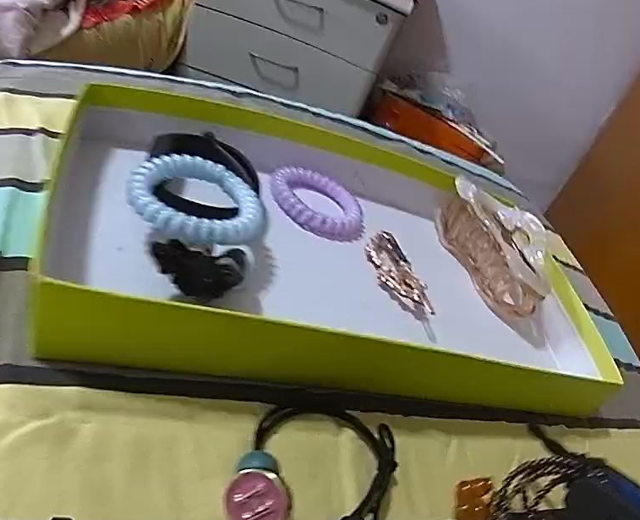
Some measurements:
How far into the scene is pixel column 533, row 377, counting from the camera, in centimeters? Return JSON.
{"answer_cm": 20.7}
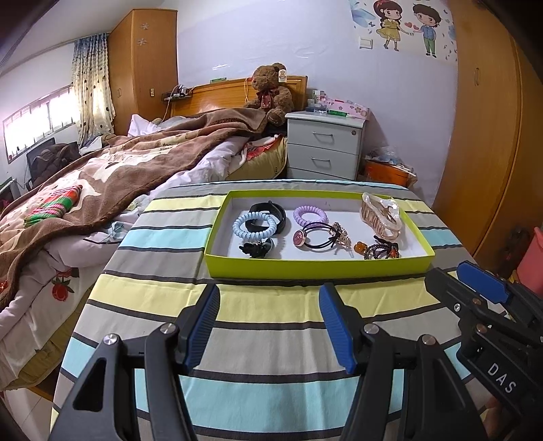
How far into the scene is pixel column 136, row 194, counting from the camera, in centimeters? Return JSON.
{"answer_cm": 50.6}
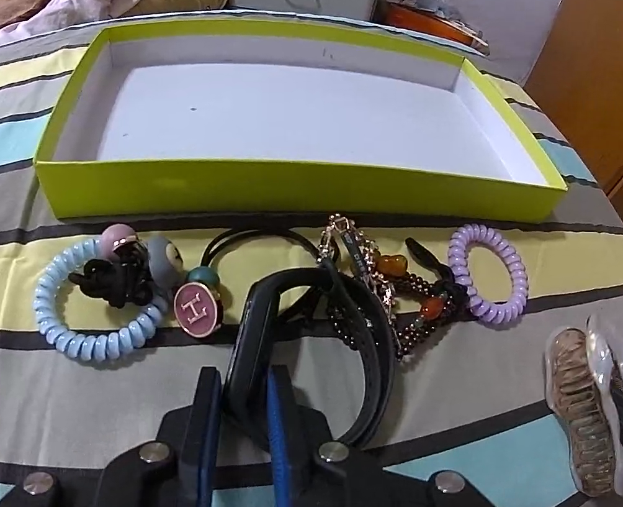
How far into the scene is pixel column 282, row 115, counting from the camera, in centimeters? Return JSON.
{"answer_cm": 21.4}
